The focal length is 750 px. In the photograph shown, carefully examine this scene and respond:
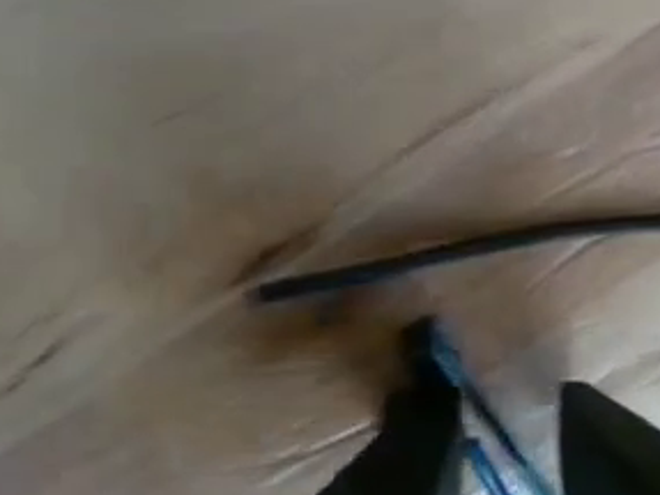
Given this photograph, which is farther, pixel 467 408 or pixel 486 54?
pixel 467 408

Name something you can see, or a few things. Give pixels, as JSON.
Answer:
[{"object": "blue wire", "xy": [490, 475]}]

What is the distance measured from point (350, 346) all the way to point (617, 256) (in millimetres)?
36

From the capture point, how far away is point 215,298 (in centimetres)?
9.0

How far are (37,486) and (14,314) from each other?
25mm

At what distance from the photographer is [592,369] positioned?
0.100 meters

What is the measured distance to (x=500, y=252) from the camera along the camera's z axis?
9.1 cm

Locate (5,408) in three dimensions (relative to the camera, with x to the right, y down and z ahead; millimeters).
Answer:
(-38, 19, 94)

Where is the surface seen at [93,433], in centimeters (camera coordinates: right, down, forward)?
(-2.9, 2.3, 9.7)

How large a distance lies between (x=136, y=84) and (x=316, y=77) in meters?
0.018

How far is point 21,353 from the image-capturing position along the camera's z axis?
0.091m

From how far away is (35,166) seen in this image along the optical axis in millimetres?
81

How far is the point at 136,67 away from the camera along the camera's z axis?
7.8cm

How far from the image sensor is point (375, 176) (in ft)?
0.279

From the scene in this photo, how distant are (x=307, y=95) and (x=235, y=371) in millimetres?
36

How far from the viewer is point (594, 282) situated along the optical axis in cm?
9.4
